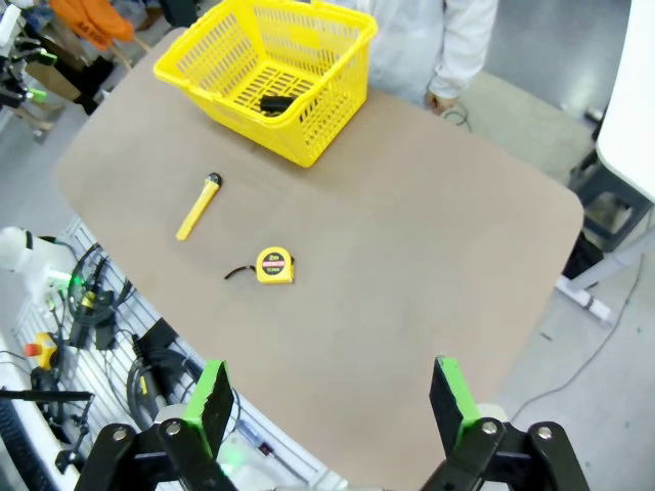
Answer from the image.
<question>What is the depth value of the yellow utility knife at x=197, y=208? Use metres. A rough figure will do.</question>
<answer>0.67</answer>
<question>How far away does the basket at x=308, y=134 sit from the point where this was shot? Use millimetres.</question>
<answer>571</answer>
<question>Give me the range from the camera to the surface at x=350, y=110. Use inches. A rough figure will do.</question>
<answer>25</answer>
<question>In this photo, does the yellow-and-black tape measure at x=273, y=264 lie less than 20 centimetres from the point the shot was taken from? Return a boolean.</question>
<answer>False</answer>
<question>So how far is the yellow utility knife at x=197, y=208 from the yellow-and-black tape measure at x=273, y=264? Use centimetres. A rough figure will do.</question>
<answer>21</answer>
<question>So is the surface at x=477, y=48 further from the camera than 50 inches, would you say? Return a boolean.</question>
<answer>False</answer>
